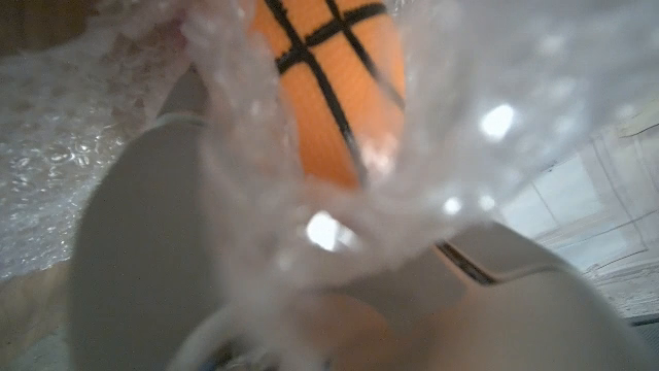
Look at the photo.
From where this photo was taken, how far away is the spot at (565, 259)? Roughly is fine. 53cm
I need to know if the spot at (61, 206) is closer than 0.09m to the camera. No
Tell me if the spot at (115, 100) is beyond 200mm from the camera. No
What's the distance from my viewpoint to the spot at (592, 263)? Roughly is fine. 52cm
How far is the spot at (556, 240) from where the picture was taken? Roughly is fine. 52cm
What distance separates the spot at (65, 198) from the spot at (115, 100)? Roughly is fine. 9cm
